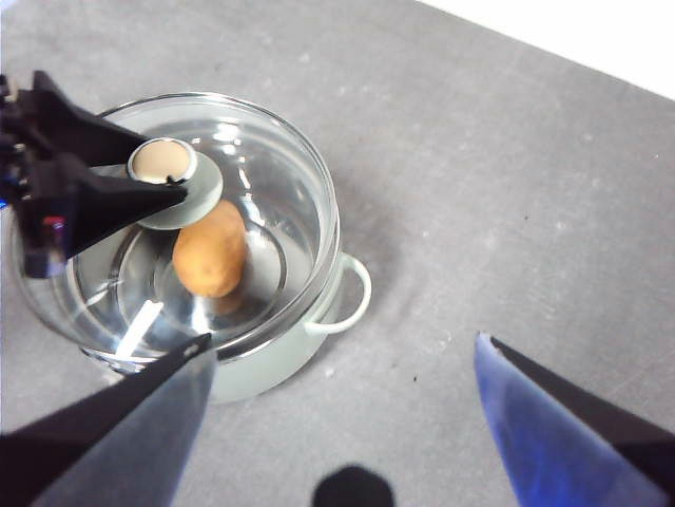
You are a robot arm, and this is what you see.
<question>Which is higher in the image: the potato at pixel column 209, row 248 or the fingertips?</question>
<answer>The potato at pixel column 209, row 248.</answer>
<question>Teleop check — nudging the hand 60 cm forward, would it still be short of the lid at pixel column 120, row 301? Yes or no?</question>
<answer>No.</answer>
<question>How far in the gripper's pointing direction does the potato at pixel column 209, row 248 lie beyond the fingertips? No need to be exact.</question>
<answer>About 27 cm.</answer>
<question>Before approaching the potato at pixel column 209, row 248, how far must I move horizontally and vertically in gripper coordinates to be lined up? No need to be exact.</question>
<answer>Left 12 cm and down 8 cm.</answer>
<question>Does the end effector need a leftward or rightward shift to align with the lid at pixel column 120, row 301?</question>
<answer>Left.</answer>
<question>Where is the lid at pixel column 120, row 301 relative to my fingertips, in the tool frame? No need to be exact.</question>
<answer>Left 20 cm, down 12 cm and forward 26 cm.</answer>
